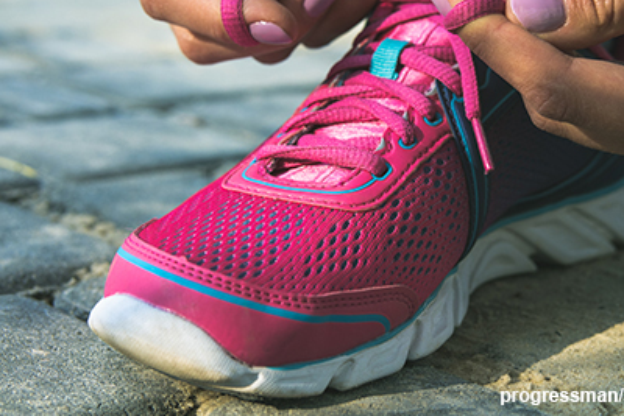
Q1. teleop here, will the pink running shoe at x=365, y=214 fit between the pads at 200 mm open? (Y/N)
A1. Y.

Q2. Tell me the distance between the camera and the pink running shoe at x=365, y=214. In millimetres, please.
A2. 387 mm.

